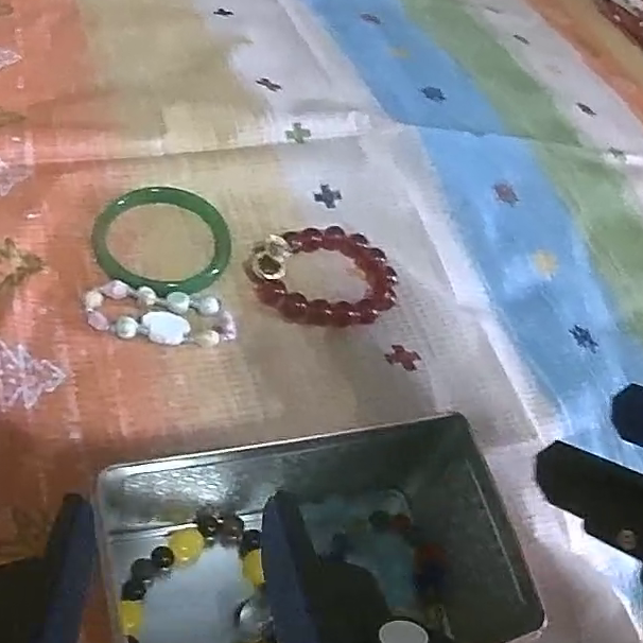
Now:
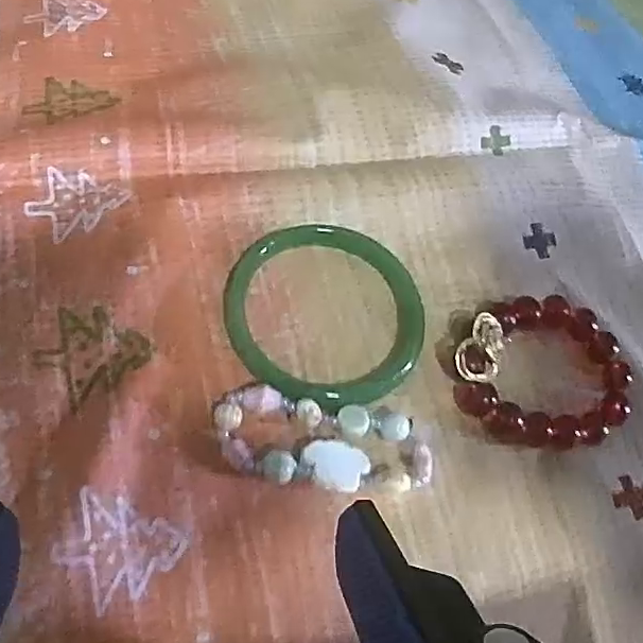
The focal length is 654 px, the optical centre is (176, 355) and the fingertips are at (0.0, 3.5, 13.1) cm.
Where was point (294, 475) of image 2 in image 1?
[136, 332]
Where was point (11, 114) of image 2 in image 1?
out of view
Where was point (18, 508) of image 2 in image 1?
out of view
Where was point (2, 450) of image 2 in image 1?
out of view
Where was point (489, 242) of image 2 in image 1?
[287, 197]
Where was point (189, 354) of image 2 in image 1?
[68, 266]
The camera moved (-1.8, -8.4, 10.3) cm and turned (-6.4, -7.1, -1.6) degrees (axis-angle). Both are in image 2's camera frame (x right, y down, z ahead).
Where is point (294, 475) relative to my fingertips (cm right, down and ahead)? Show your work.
Same point in image 1: (136, 332)
Lens distortion: small
Corrected for the turn = (136, 332) rotated by (6.4, 7.1, 1.6) degrees = (219, 258)
Shift in y = 258 - 475 = -217 px
Pixels from centre = 258 - 355 = -97 px
Depth = (focal length × move down - pixels from centre × move ahead) / shift = (654 × (-8.4) - (-97) × 10.3) / (-217) = (-5493.6 - (-999.1)) / (-217) = -4494.5 / (-217) = 20.7 cm
Right of the camera = (x - centre x) × depth / focal length = (294 - 176) × 20.7 / 654 = 3.7 cm
Down from the camera = (y - centre y) × depth / focal length = (475 - 355) × 20.7 / 654 = 3.8 cm
Offset = (right, down, depth) - fingertips = (3.7, 3.8, 20.7) - (0.0, 3.5, 13.1) = (3.7, 0.3, 7.6) cm
Between the fingers? no
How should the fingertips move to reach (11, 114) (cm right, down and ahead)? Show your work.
Same point in image 1: out of view, so can't triangulate
Depth ≈ 27.3 cm
Right of the camera ≈ -7.4 cm
Down from the camera ≈ -10.8 cm
Offset = (right, down, depth) - fingertips = (-7.4, -10.8, 27.3) - (0.0, 3.5, 13.1) = (-7.4, -14.3, 14.2) cm
Between the fingers? no
